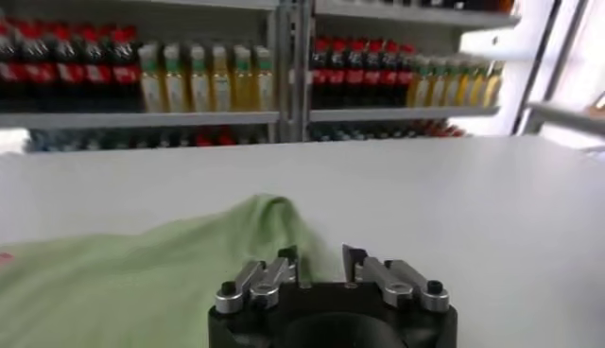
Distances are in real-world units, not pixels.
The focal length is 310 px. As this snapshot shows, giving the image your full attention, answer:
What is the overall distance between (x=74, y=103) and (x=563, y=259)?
1.194 m

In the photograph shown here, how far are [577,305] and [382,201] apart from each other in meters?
0.219

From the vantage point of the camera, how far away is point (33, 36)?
855 millimetres

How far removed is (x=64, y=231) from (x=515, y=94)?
8.687ft

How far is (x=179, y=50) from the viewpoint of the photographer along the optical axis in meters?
1.004

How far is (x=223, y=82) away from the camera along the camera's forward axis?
102.1cm

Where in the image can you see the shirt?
[133, 279]

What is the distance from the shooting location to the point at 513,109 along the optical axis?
220.2cm

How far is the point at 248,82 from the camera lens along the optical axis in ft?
3.442

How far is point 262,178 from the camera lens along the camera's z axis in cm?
46.1

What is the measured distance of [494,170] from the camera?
0.553 meters

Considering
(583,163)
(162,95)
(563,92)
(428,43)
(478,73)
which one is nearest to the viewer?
(583,163)

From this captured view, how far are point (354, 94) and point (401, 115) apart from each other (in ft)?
0.718

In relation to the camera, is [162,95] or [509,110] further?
[509,110]

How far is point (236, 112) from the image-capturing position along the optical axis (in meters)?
1.059

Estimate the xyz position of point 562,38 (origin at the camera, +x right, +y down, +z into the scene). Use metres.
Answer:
(1.749, -0.939, 2.086)

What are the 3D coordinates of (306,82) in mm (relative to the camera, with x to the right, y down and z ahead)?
(5, -291, 960)

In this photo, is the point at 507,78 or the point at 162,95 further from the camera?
the point at 507,78
